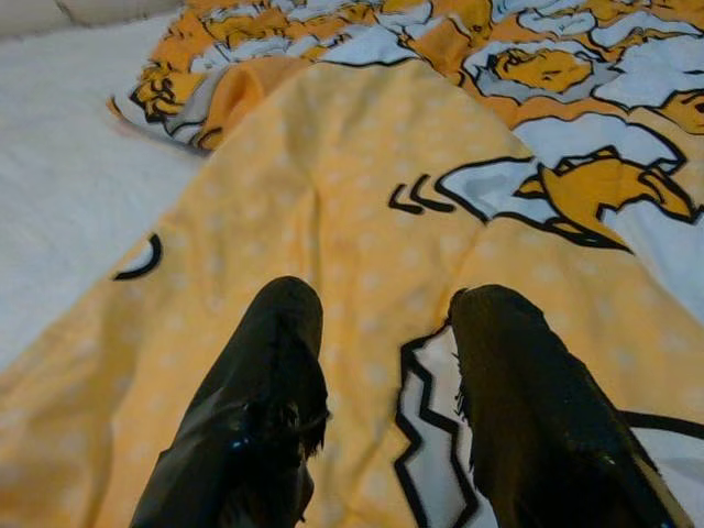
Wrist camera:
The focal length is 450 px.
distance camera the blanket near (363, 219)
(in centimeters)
I'd say 27.0 centimeters.
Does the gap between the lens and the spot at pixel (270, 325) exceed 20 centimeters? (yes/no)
No
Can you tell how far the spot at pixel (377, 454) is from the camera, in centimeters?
Somewhere near 20.1 centimeters.
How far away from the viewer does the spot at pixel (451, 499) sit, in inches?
Maybe 7.3 inches.
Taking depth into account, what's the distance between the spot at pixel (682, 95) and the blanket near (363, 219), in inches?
It's about 15.0 inches.
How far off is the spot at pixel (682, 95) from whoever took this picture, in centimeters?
43.5 centimeters or so.
